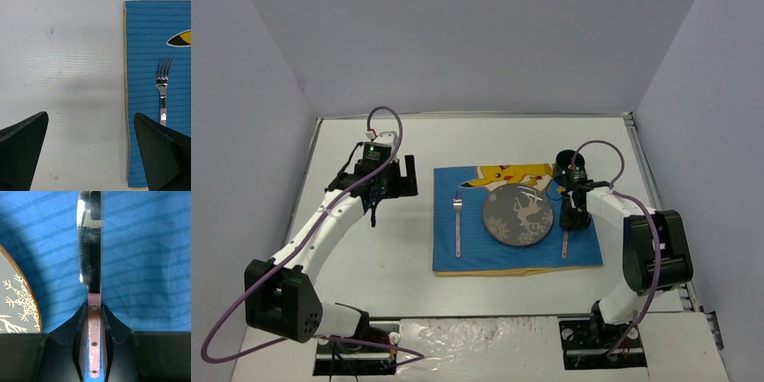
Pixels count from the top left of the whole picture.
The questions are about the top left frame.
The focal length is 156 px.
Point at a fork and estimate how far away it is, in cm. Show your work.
Pixel: (162, 87)
Endpoints: (159, 116), (166, 58)
Apparent size = sqrt((166 - 159)**2 + (116 - 58)**2) = 58 px
True size ~ 11.4 cm
Distance from the camera = focal length * true size / apparent size = 156 * 11.4 / 58 = 30.7 cm
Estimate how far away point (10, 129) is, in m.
0.097
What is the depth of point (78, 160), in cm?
30.2
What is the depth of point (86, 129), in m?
0.296
